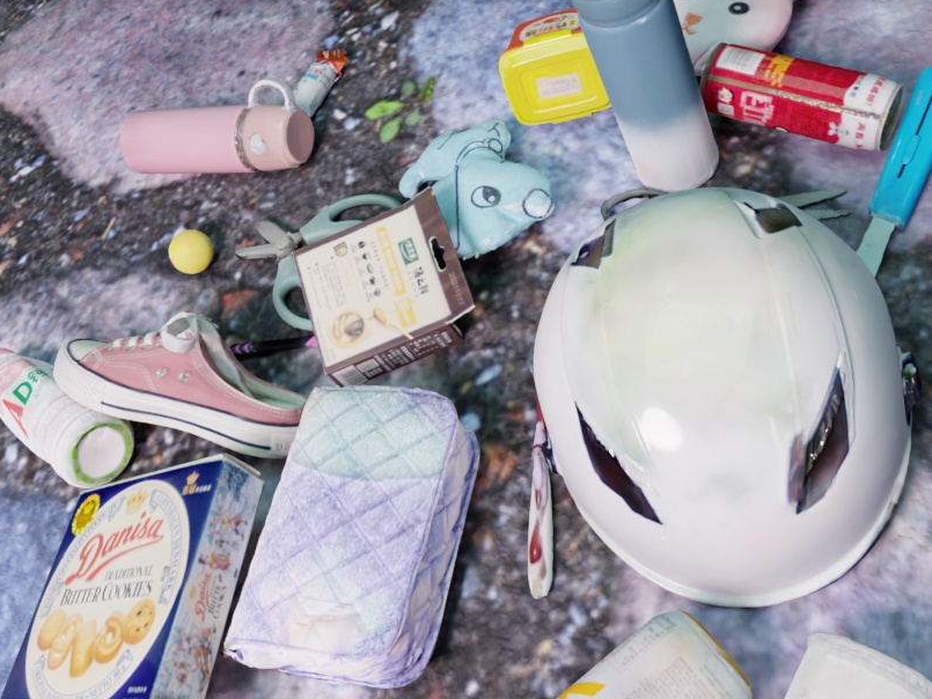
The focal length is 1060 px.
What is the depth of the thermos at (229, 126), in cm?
103.1
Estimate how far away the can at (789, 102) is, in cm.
77.6
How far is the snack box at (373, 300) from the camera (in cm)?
82.0
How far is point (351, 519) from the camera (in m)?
0.663
